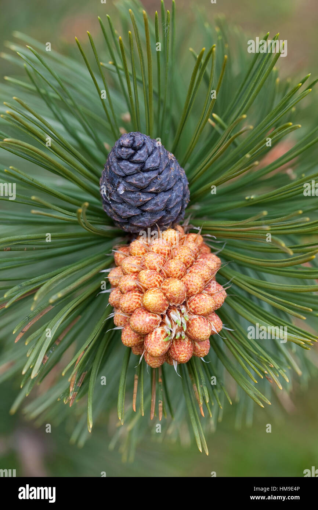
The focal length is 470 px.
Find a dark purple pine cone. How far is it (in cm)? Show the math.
Pixel: (142, 184)
Edge pixels: (125, 133), (159, 226)
Apparent size = sqrt((159 - 125)^2 + (226 - 133)^2) = 99 px
Actual size: about 4.0 cm
Distance = focal length * actual size / apparent size = 470 * 4.0 / 99 = 19.0 cm
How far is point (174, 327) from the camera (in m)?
0.18
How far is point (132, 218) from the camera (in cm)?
19.7
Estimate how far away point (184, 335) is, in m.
0.18
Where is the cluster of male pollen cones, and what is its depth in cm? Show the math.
Pixel: (166, 296)
Edge pixels: (163, 231), (169, 363)
Apparent size = sqrt((169 - 163)^2 + (363 - 231)^2) = 132 px
Actual size: about 5.3 cm
Distance = focal length * actual size / apparent size = 470 * 5.3 / 132 = 18.9 cm
